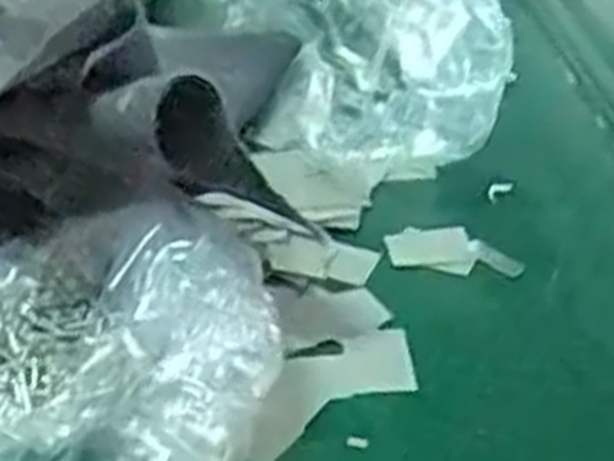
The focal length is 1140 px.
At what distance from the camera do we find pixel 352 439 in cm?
36.1

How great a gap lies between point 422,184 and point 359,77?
116 mm

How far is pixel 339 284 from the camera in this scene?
42.7 cm

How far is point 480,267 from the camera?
0.436m

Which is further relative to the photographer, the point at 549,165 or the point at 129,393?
the point at 549,165

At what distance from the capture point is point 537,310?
1.350ft

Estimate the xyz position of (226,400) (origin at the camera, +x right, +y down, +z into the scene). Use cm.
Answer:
(-2.4, 5.0, 33.3)

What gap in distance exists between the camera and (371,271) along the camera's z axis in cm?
43.9

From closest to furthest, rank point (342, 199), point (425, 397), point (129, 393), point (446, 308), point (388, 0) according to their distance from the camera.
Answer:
1. point (129, 393)
2. point (425, 397)
3. point (446, 308)
4. point (342, 199)
5. point (388, 0)

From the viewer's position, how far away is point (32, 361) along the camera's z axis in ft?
1.259

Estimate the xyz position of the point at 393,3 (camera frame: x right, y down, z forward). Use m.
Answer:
(0.042, -0.110, 0.563)

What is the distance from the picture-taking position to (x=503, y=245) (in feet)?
1.458

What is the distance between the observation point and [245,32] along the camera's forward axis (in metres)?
0.596

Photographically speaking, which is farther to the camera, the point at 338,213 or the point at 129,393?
the point at 338,213

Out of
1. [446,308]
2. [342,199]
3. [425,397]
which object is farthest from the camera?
[342,199]

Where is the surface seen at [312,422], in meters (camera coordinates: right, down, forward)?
(0.002, 0.062, 0.366)

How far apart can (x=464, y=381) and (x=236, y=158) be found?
0.353 feet

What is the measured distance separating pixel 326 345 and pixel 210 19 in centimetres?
26.1

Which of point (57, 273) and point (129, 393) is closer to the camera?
point (129, 393)

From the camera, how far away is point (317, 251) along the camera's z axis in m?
0.443

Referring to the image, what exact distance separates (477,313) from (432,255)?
3.9cm

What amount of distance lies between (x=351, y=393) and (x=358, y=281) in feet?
0.223
